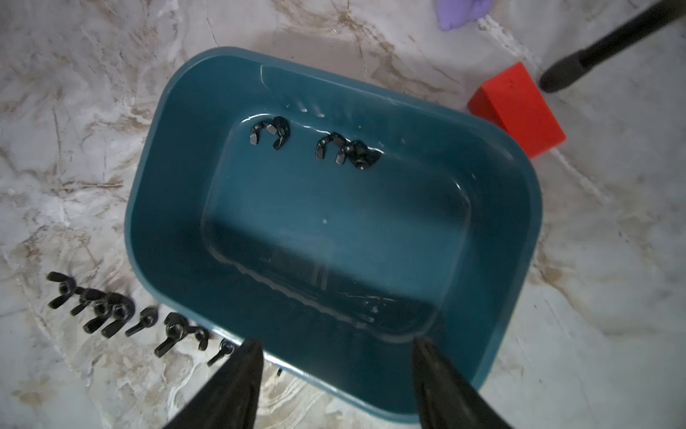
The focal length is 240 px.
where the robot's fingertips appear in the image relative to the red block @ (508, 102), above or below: below
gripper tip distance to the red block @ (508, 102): 177 millimeters
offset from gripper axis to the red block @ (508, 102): right by 112 millimeters, then up by 78 millimeters
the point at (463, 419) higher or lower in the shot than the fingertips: lower
